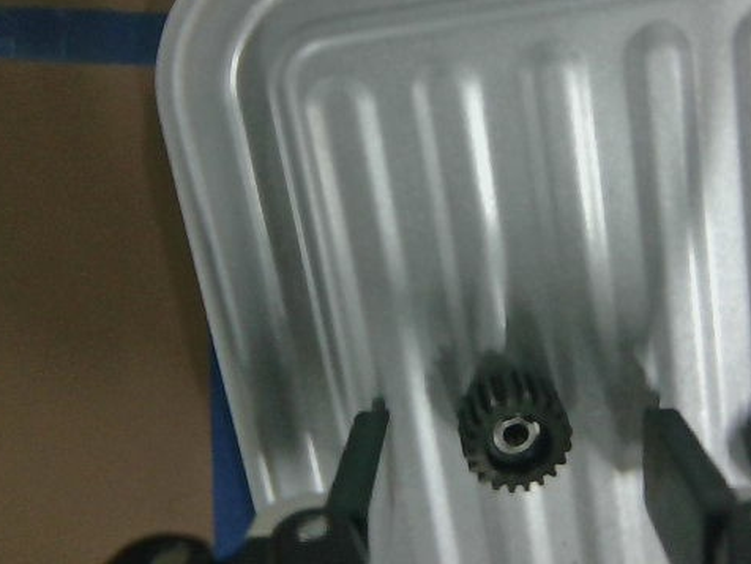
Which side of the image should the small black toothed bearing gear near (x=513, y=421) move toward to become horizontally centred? Left.
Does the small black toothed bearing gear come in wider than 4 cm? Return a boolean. False
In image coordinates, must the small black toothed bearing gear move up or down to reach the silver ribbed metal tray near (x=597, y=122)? Up.
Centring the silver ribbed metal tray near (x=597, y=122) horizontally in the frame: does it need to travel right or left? Left.
